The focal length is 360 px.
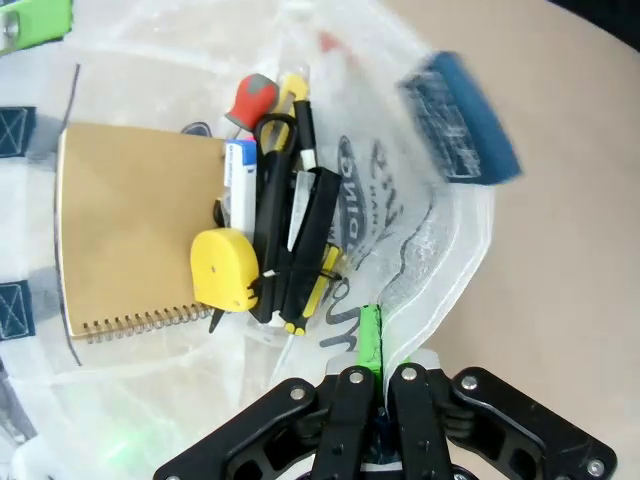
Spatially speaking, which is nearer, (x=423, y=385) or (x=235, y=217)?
(x=423, y=385)

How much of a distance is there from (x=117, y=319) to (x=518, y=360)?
11.86 inches

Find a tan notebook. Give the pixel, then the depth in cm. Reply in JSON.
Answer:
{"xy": [131, 230], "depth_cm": 25.1}

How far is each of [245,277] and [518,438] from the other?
222 mm

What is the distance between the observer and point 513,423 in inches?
3.03

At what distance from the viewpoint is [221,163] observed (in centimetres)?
29.8

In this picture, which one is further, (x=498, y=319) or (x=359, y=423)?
(x=498, y=319)

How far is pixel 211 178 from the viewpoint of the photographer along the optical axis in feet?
0.965

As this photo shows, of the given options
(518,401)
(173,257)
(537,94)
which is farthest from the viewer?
(173,257)

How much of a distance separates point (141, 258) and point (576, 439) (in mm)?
281

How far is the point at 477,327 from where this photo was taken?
234 millimetres

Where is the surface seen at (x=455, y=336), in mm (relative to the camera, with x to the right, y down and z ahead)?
(99, 60, 238)

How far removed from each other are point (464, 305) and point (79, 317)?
27.4 centimetres

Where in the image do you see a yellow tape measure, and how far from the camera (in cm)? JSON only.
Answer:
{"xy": [225, 271], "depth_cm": 27.2}

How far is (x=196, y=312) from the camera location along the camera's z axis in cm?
30.2

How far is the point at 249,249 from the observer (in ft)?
0.905

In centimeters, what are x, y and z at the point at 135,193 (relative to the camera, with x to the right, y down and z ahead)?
(-13.4, -4.3, 24.9)

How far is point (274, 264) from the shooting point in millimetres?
274

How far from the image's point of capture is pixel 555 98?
0.671 ft
